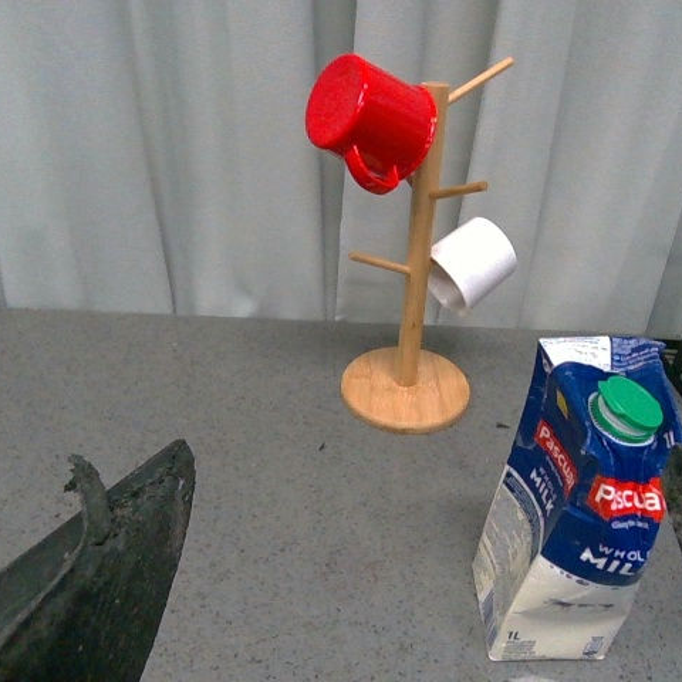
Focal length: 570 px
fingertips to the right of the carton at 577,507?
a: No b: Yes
a
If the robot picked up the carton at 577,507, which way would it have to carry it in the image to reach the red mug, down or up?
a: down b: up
b
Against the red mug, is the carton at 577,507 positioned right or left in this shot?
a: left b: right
b
